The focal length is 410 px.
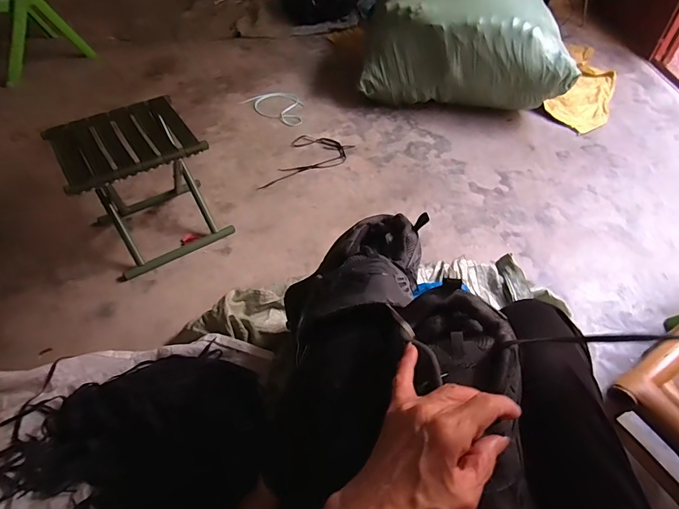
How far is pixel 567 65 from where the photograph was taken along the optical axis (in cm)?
139.4

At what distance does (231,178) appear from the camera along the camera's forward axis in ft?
4.591

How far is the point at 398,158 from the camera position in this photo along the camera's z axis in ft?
4.788

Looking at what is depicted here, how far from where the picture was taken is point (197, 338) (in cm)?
90.5

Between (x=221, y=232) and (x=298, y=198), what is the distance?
10.33 inches

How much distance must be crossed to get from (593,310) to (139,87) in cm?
189.3

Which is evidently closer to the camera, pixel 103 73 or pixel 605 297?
pixel 605 297

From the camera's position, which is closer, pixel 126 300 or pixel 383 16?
pixel 126 300

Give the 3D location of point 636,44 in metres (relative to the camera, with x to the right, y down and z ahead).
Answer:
(1.561, -1.103, 2.129)

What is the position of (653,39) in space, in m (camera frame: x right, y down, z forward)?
(1.544, -1.056, 1.990)

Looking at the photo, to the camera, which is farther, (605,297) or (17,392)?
(605,297)

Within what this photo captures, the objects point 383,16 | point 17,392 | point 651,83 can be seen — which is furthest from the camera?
point 651,83

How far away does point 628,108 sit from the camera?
1.713 m

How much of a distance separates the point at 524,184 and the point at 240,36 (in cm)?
161.5

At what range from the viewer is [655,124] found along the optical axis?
5.343ft

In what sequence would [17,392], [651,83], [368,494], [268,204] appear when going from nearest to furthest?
[368,494] → [17,392] → [268,204] → [651,83]

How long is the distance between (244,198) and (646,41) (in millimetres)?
2180

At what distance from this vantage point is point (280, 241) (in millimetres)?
1198

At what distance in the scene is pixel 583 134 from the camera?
155.6 centimetres

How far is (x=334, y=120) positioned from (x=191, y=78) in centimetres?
74.7

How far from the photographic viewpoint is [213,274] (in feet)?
3.648

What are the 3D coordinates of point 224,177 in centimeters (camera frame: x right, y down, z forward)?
(-38.3, -25.8, 140.7)

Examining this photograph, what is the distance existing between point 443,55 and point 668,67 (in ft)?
4.500
